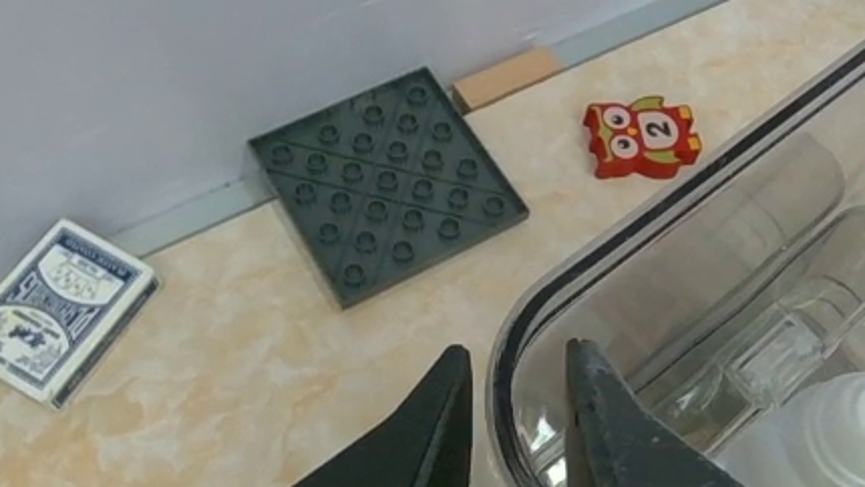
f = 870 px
If this photo were printed across a two-page spread, which page would the white bottle @ column 831, row 451 be on, right or left?
[a] left [b] right
Answer:
[b]
With y measured upward from the image's bottom edge, which of the red owl toy or the white bottle @ column 831, row 451 comes first when sorting by y ascending?
[a] the red owl toy [b] the white bottle
Answer:
[b]
If a portrait-mode effect kept the foreground crisp and blurred the background, which of the red owl toy or the white bottle @ column 831, row 451 would end up sharper?
[a] the white bottle [b] the red owl toy
Answer:
[a]
Would the white bottle @ column 831, row 451 lead if the red owl toy and the white bottle @ column 831, row 451 got reeled in toward the camera together?
[a] no [b] yes
Answer:
[b]
